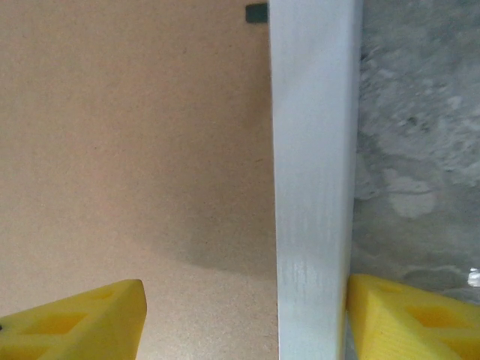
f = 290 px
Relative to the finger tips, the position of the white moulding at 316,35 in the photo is higher.
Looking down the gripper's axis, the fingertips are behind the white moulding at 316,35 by 8 mm.
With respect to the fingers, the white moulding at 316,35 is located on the right.
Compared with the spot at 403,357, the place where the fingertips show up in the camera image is higher.
